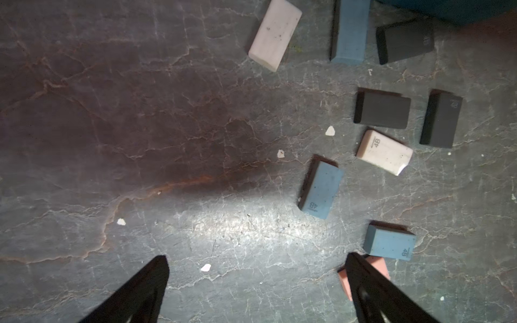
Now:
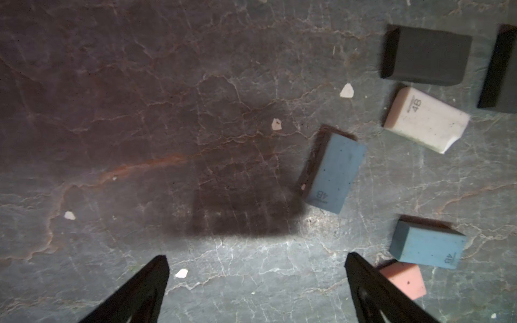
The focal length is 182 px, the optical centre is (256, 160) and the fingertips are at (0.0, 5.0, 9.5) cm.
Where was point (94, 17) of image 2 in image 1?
[154, 78]
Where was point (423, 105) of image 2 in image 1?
[381, 143]
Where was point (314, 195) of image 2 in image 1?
[307, 206]
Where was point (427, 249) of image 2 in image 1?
[389, 246]
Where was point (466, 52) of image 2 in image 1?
[408, 107]
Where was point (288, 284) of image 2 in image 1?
[288, 275]
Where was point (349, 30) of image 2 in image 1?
[331, 90]
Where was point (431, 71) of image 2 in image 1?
[387, 119]
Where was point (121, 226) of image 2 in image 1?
[161, 230]
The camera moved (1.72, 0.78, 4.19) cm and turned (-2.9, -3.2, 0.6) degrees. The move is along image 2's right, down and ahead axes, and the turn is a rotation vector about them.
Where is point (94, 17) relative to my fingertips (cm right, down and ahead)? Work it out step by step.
In image 1: (154, 78)
Lens distortion: small
Without the rotation = (154, 78) rotated by (2.9, 3.2, -0.6) degrees = (164, 70)
Shift in x = 164 − 94 = 70 px
Pixels from centre = 164 − 256 = -92 px
Depth = (focal length × move right − pixels from centre × move ahead) / shift = (182 × 1.72 − (-92) × 4.19) / 70 = (313.04 − (-385.48)) / 70 = 698.52 / 70 = 10.0 cm
Right of the camera ≈ -8.9 cm
Down from the camera ≈ -7.4 cm
From the fingertips = (right, down, depth) − fingertips = (-8.9, -7.4, 10.0) − (0.0, 5.0, 9.5) = (-8.9, -12.4, 0.5) cm
Would the fingertips close on that exact spot? no
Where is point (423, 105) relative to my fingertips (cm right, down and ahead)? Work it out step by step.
In image 1: (381, 143)
Lens distortion: small
Without the rotation = (381, 143) rotated by (2.9, 3.2, -0.6) degrees = (397, 131)
Shift in x = 397 − 423 = -26 px
Pixels from centre = 397 − 256 = 141 px
Depth = (focal length × move right − pixels from centre × move ahead) / shift = (182 × 1.72 − 141 × 4.19) / (-26) = (313.04 − 590.79) / (-26) = -277.75 / (-26) = 10.7 cm
Right of the camera ≈ 9.9 cm
Down from the camera ≈ -3.0 cm
From the fingertips = (right, down, depth) − fingertips = (9.9, -3.0, 10.7) − (0.0, 5.0, 9.5) = (9.9, -8.0, 1.2) cm
Would the fingertips close on that exact spot? no
